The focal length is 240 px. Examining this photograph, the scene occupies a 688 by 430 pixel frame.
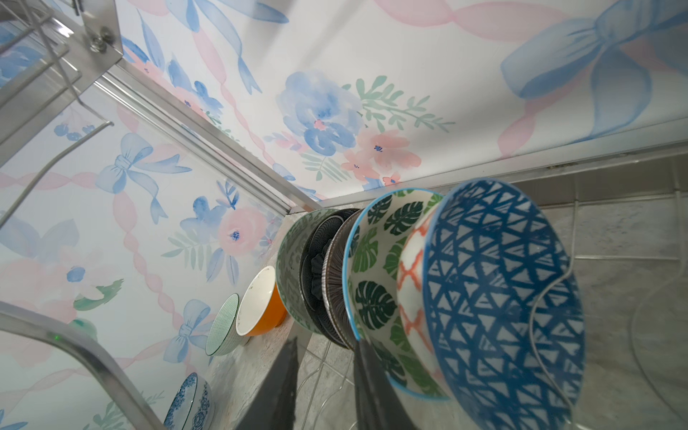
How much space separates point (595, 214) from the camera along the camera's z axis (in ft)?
0.59

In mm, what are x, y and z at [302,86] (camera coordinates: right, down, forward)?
(-32, -169, 337)

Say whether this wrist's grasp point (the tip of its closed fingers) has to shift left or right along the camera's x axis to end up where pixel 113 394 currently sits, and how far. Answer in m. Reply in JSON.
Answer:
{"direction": "left", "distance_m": 0.163}

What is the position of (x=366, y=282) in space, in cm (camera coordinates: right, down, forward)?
(3.1, 4.9, 18.6)

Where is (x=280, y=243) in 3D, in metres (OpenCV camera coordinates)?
(-0.119, 0.069, 0.633)

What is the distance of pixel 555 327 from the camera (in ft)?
0.46

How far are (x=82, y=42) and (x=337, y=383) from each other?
1.266ft

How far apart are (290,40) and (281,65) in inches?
1.55

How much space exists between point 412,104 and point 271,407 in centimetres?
30.0

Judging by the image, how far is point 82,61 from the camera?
19.5 centimetres

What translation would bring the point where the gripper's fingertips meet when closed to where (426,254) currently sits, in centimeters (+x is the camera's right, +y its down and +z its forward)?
(4.5, -3.4, 1.0)

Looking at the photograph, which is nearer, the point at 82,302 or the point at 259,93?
the point at 259,93

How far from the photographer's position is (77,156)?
521 mm

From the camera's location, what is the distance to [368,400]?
0.219 feet

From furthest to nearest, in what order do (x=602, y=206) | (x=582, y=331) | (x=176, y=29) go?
(x=176, y=29)
(x=602, y=206)
(x=582, y=331)

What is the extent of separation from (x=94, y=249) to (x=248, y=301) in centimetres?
36.8

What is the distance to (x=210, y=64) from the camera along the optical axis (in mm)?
384

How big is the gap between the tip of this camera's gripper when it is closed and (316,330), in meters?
0.12

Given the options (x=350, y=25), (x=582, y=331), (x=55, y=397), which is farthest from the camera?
(x=55, y=397)

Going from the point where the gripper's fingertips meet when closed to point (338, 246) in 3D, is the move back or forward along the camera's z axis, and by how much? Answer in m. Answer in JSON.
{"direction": "forward", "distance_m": 0.078}

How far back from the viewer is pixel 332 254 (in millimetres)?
170

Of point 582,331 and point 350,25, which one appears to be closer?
point 582,331

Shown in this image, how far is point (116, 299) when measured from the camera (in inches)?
21.26

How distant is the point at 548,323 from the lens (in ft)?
0.47

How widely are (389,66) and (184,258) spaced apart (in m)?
0.62

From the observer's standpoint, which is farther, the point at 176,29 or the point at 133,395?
the point at 176,29

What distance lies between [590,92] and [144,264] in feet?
2.55
